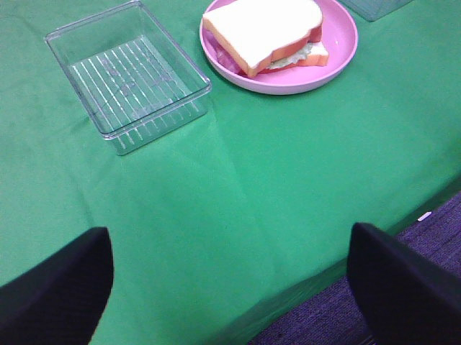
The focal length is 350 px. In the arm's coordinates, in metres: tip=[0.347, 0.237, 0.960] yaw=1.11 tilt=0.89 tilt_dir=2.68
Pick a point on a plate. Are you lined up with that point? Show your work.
Plate: pixel (288, 78)
Spot straight below the gripper: (223, 321)
Gap right in the image: about 0.082 m
Gap up in the image: about 0.290 m
Image right, in the arm's axes = (cos(yaw), sin(yaw)) = (cos(1.11), sin(1.11)) = (0.445, 0.896)
Image up, in the arm's axes = (-sin(yaw), cos(yaw)) = (-0.896, 0.445)
Move = gap right * image right + gap up * image up = 0.082 * (0.445, 0.896) + 0.290 * (-0.896, 0.445) = (-0.223, 0.203) m
Goal = tip + move = (0.347, 0.237) + (-0.223, 0.203) = (0.124, 0.440) m
Length of the move = sqrt((-0.223)^2 + 0.203^2) = 0.302 m
Lined up (within 0.02 m)? 0.302 >= 0.02, so no
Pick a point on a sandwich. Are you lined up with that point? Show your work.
Sandwich: pixel (266, 29)
Spot straight below the gripper: (223, 321)
Gap right in the image: about 0.052 m
Gap up in the image: about 0.343 m
Image right, in the arm's axes = (cos(yaw), sin(yaw)) = (cos(1.11), sin(1.11)) = (0.445, 0.896)
Image up, in the arm's axes = (-sin(yaw), cos(yaw)) = (-0.896, 0.445)
Move = gap right * image right + gap up * image up = 0.052 * (0.445, 0.896) + 0.343 * (-0.896, 0.445) = (-0.284, 0.199) m
Goal = tip + move = (0.347, 0.237) + (-0.284, 0.199) = (0.063, 0.436) m
Length of the move = sqrt((-0.284)^2 + 0.199^2) = 0.347 m
Lined up (within 0.02 m)? 0.347 >= 0.02, so no
